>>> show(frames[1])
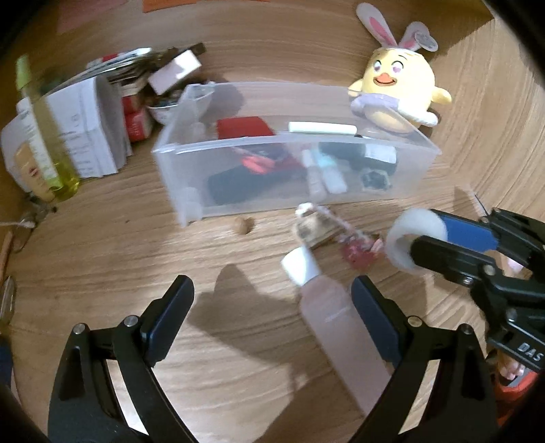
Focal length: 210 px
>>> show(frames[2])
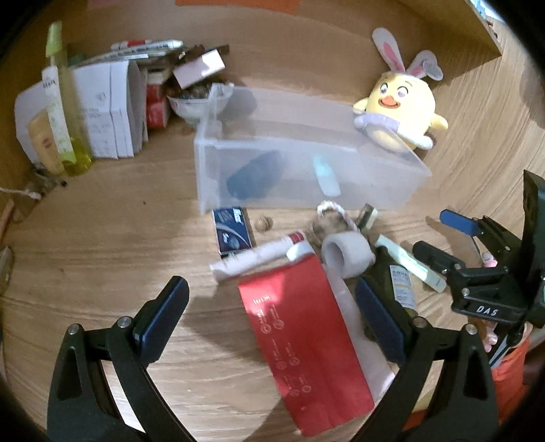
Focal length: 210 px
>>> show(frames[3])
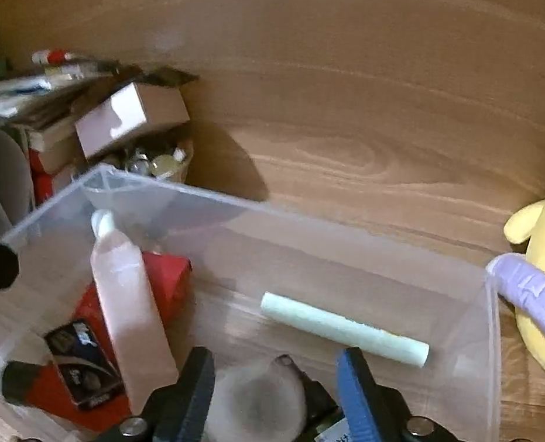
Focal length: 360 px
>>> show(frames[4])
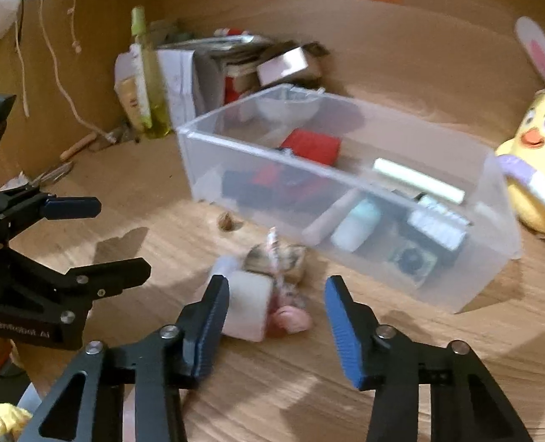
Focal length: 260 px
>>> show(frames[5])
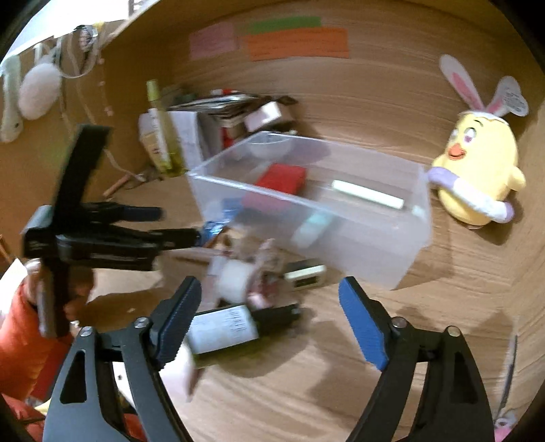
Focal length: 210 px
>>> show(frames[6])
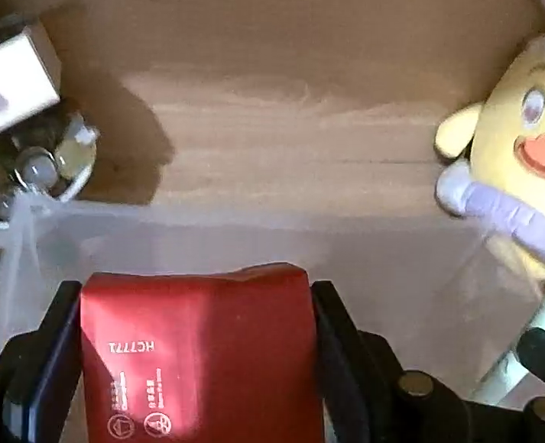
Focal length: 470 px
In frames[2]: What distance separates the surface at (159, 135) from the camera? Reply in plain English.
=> Looks like 0.267 m.
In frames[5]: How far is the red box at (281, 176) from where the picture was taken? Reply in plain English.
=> 0.299 m from the camera.
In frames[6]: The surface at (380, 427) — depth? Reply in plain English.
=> 0.075 m from the camera.
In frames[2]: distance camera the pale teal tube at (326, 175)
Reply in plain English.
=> Maybe 0.182 m.
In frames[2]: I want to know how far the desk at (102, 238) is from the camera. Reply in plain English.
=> 0.149 m or so.
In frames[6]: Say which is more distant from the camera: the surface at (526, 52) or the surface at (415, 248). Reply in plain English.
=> The surface at (526, 52), by depth.
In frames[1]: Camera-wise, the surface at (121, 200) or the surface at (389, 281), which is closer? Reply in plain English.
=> The surface at (389, 281) is nearer the lens.
